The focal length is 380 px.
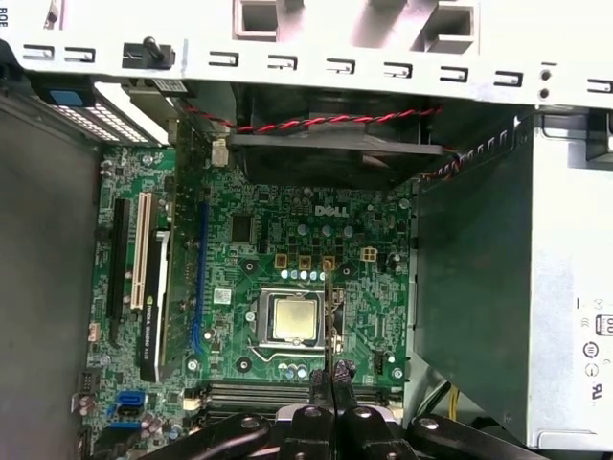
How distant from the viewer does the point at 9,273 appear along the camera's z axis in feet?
0.677

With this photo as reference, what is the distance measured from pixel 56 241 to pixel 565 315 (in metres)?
0.289

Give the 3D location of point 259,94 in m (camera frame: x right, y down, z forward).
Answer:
(-0.019, -0.057, 0.154)

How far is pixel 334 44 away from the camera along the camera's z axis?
1.030 feet

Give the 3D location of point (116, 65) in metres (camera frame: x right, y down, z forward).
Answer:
(-0.071, -0.063, 0.141)

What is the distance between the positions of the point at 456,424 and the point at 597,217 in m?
0.114

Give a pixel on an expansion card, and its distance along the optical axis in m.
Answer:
(153, 298), 0.220 m

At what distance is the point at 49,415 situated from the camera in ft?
0.807

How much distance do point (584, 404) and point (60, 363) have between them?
0.989 ft

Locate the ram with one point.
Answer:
(329, 316)

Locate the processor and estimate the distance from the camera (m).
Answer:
[292,320], 0.287 m

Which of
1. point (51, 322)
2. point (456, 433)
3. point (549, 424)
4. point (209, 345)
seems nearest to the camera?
point (456, 433)

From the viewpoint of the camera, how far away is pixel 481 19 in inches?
12.78

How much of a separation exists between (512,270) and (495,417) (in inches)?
2.78

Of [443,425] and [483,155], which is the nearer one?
[443,425]

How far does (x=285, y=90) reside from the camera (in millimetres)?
149

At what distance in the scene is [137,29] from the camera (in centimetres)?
31.3

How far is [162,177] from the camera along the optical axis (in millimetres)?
294

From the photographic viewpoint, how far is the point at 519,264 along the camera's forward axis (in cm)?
16.6

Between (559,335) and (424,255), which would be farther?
(424,255)
